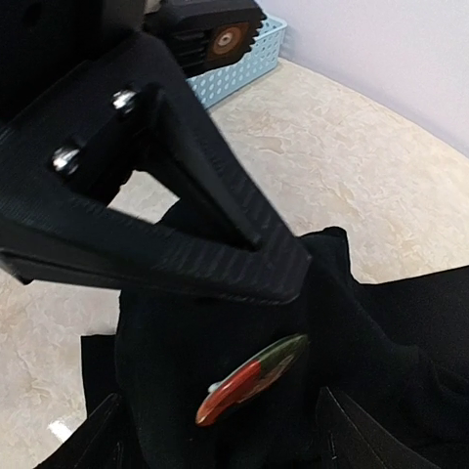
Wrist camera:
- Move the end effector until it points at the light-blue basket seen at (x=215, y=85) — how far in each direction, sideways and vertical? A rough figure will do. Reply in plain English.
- 0 mm to the left and 95 mm up to line up with the light-blue basket.
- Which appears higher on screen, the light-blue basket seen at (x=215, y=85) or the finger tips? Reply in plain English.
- The light-blue basket seen at (x=215, y=85) is higher in the shot.
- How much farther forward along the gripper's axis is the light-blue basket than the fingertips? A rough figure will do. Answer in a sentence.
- It's 397 mm.
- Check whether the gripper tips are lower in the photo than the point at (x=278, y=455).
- No.
